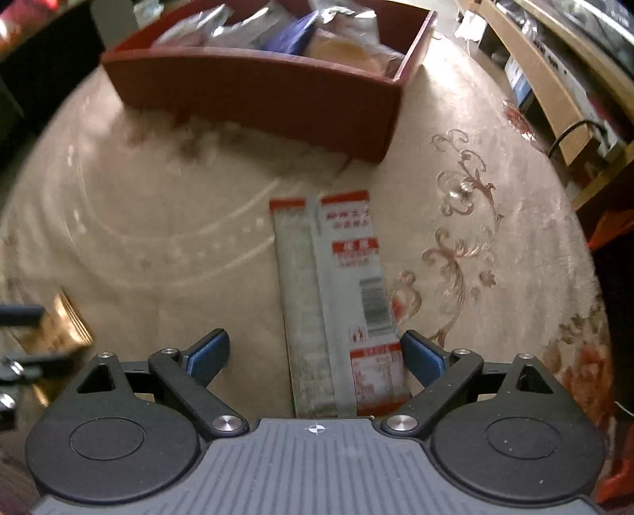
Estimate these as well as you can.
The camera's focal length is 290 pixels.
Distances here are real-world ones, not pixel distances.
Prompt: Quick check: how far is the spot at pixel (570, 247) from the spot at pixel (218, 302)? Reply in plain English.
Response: distance from the spot at pixel (570, 247) to the spot at pixel (218, 302) is roughly 26 centimeters

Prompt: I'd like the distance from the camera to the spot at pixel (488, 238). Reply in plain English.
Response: The camera is separated from the spot at pixel (488, 238) by 17 centimeters.

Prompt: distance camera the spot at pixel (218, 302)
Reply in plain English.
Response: The camera is separated from the spot at pixel (218, 302) by 16 centimeters.

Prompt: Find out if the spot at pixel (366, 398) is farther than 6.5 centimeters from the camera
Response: yes

